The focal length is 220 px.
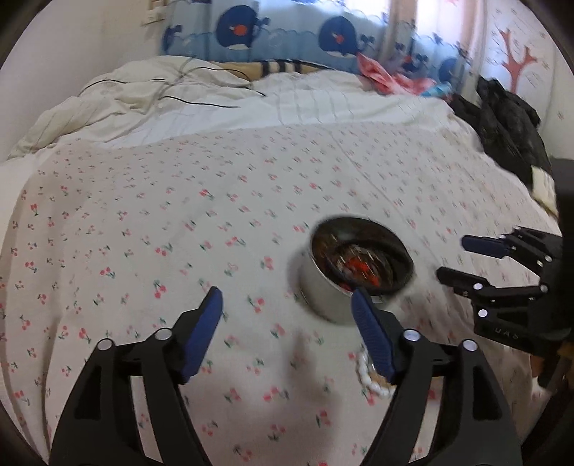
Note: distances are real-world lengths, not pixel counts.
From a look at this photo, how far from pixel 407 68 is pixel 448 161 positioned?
91.4cm

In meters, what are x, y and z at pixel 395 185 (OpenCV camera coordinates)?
(0.183, -0.081, 0.331)

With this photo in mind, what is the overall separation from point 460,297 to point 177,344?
279 mm

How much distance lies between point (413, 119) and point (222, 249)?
74.7cm

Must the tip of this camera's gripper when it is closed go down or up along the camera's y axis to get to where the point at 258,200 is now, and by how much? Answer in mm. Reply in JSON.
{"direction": "up", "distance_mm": 77}

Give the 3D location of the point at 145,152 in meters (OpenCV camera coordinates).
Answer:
(-0.294, -0.172, 0.375)

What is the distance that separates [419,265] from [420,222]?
0.080m

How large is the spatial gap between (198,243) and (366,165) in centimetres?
31.1

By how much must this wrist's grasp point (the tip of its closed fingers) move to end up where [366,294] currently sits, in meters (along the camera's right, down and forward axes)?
(0.042, -0.003, -0.025)

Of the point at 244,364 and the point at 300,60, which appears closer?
the point at 244,364

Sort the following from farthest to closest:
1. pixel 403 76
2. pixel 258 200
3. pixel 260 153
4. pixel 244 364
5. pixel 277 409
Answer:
1. pixel 403 76
2. pixel 260 153
3. pixel 258 200
4. pixel 244 364
5. pixel 277 409

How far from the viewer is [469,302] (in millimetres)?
186

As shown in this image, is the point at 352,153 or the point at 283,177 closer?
the point at 283,177

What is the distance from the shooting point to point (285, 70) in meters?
0.784

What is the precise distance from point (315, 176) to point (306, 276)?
0.203 meters

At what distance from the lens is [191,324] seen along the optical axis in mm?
79

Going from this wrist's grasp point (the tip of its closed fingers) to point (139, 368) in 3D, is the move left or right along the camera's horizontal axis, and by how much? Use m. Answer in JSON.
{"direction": "left", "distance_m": 0.054}

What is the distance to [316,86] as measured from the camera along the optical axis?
698mm

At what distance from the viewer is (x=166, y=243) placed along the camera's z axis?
0.712 ft

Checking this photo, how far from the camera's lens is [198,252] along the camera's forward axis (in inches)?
8.58

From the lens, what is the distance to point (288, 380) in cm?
14.4

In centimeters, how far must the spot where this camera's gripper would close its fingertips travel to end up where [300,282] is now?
7.6

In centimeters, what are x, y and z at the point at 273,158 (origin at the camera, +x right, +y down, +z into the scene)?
(-2.0, -12.7, 36.0)

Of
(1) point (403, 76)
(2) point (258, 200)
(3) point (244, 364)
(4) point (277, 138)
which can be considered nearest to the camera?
(3) point (244, 364)

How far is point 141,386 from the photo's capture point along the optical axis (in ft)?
0.403

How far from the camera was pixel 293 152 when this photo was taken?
14.98 inches

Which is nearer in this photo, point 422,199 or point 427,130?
point 422,199
